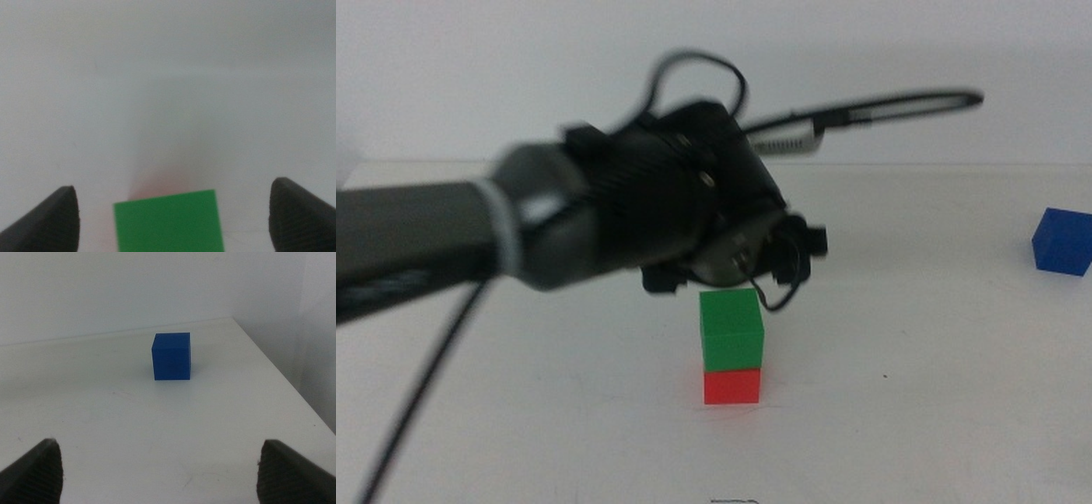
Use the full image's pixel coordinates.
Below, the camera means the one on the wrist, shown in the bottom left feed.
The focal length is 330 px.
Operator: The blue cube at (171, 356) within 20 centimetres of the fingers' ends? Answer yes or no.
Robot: No
